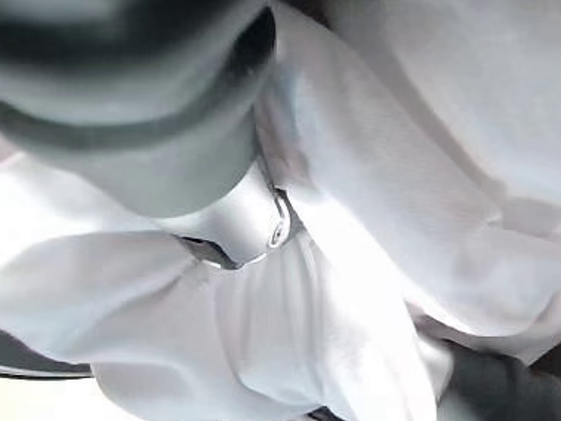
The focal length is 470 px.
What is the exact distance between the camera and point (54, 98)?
0.069 meters

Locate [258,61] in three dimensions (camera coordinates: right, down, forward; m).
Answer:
(-0.004, -0.025, 0.078)

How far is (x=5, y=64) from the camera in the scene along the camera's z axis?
0.064 metres

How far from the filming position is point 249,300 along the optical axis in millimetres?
114

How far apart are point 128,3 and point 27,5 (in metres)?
0.011

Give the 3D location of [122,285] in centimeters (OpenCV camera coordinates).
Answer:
(-3.4, 1.6, 10.6)

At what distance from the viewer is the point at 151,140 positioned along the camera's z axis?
79 mm

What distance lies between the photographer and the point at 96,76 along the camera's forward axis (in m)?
0.064

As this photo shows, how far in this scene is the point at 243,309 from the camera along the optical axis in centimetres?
11.5

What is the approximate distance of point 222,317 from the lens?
11.4 cm

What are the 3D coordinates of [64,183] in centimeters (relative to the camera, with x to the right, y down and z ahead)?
(-4.2, -0.5, 9.6)

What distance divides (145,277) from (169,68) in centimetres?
5.6

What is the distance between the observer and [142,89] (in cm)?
6.7

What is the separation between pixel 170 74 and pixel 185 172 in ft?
0.078

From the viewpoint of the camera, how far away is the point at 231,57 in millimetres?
72
